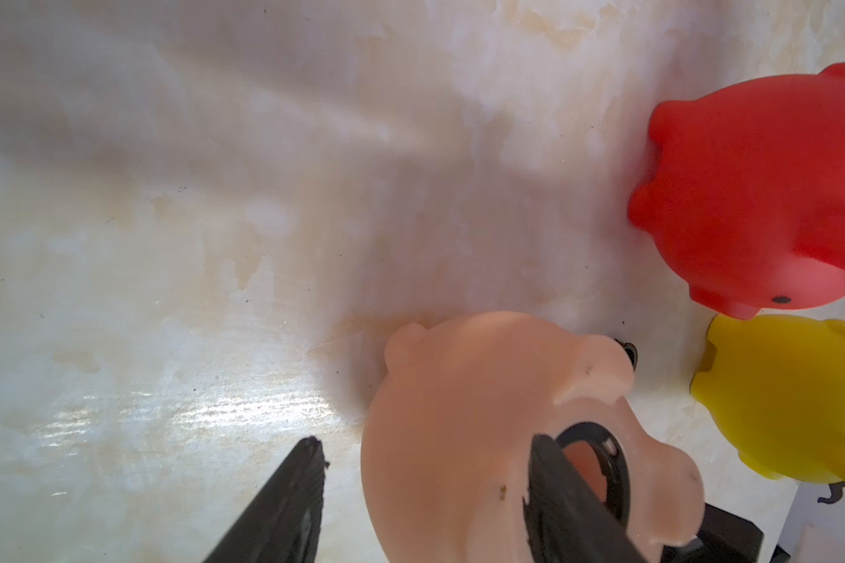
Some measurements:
What lateral offset do the fingertips have to make up to be aligned with the yellow piggy bank at pixel (792, 386)?
26.3 centimetres right

my fingertips and the red piggy bank at pixel (772, 201): how far apart?
19.0 centimetres

What's the approach distance from the fingertips to the yellow piggy bank at pixel (792, 386)?
14.5 centimetres

